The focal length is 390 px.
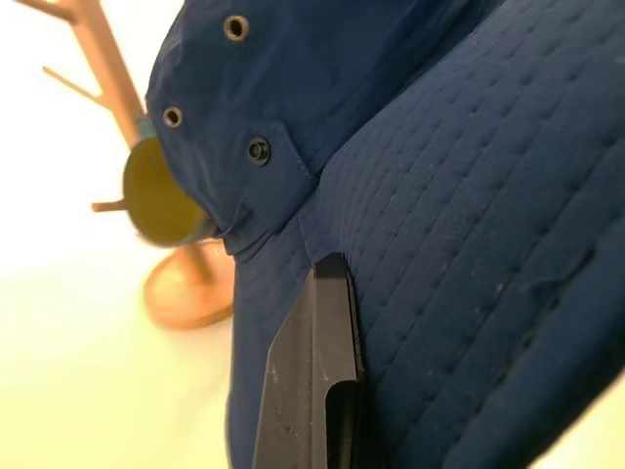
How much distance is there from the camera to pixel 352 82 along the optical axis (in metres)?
0.124

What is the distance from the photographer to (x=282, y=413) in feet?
0.204

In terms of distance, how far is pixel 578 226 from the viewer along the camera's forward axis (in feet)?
0.220

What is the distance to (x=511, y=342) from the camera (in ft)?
0.229

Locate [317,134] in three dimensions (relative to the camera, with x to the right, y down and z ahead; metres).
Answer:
(0.002, -0.034, 0.128)

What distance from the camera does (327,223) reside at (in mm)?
114

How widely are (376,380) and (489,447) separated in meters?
0.023

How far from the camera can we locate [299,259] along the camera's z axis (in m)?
0.121

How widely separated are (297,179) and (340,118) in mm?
24

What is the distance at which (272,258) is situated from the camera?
0.133 meters

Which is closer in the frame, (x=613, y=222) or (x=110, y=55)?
(x=613, y=222)

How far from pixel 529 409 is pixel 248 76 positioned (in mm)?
117

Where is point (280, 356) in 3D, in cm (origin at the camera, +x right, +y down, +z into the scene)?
(-0.6, 2.2, 7.2)

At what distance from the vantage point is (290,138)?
0.422 feet

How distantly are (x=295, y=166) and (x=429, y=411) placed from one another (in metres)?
0.087

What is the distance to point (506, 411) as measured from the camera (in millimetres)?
67

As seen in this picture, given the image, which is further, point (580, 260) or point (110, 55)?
point (110, 55)

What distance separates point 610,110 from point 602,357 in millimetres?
44

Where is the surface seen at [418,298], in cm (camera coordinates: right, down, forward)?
(1.9, 1.1, 6.7)

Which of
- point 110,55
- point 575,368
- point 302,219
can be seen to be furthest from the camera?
point 110,55

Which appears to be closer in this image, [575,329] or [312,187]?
[575,329]

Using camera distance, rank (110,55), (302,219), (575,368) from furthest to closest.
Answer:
(110,55) → (302,219) → (575,368)
